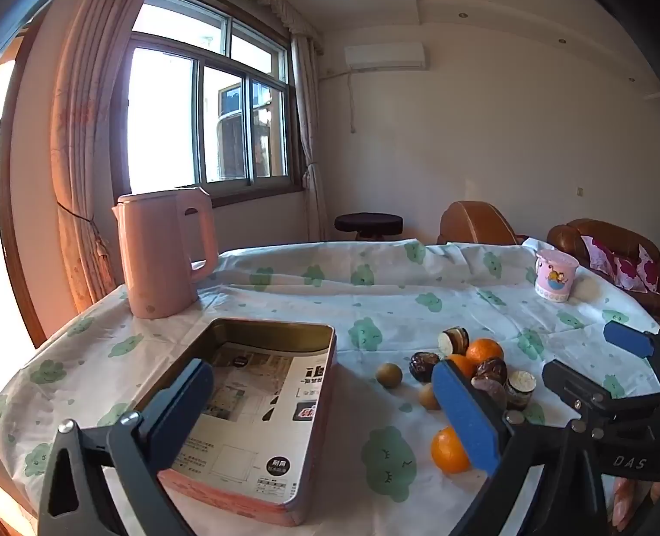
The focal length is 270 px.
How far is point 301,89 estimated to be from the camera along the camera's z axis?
6.575ft

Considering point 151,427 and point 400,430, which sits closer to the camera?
point 151,427

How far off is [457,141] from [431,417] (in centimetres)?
258.9

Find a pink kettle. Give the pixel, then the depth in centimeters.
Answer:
[165,255], 38.1 centimeters

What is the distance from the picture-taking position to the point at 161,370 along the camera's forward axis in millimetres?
257

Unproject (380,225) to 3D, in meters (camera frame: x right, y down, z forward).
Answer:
(0.407, -0.349, 2.106)

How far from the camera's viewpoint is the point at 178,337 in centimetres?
32.8

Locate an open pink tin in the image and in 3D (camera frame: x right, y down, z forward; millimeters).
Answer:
(260, 417), at (-63, 135, 208)

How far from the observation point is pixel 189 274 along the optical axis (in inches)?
16.79

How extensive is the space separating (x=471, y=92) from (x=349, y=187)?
1650 millimetres

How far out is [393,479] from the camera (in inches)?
5.71

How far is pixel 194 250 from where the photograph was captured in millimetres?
1312

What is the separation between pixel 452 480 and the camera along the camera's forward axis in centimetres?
13.4

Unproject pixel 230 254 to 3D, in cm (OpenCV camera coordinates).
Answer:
(-21.1, -3.1, 53.2)

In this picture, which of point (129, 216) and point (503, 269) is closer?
point (129, 216)

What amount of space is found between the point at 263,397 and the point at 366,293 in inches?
10.46

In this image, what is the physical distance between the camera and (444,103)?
6.594 ft

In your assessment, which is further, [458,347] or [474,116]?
[474,116]

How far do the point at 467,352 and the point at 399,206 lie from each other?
7.909 feet
